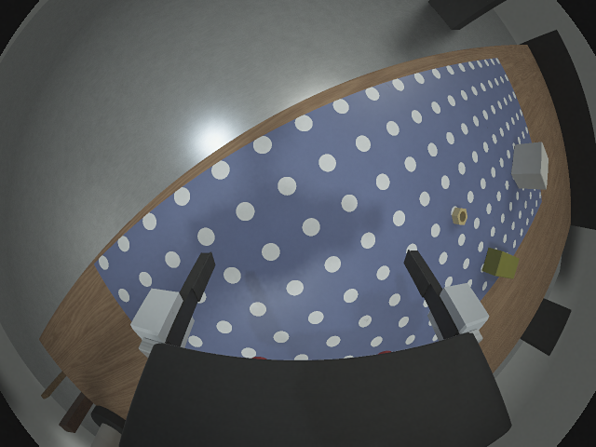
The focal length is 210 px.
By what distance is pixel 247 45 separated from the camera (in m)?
0.780

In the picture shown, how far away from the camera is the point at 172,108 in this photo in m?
0.773

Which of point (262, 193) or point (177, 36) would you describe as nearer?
point (262, 193)

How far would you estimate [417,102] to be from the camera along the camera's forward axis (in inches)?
5.95

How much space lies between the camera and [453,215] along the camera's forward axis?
16.7 cm

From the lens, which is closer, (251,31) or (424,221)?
(424,221)

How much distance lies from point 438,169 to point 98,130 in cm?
138.9

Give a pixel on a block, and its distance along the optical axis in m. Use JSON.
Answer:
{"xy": [500, 264], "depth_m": 0.168}

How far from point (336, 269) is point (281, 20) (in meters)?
1.306

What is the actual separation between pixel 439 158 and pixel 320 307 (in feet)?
0.558

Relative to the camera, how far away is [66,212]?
71.0 cm

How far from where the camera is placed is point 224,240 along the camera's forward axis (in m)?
0.141

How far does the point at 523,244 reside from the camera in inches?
8.62

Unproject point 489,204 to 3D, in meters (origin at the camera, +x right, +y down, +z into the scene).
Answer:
(0.230, -0.023, 0.182)

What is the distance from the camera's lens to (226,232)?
0.141 metres

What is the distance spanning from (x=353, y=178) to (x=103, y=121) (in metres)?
1.311

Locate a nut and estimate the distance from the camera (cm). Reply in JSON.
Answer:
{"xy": [456, 216], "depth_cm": 16.4}

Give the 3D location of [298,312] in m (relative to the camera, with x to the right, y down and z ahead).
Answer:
(0.000, 0.070, 0.157)

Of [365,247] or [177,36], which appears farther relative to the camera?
[177,36]
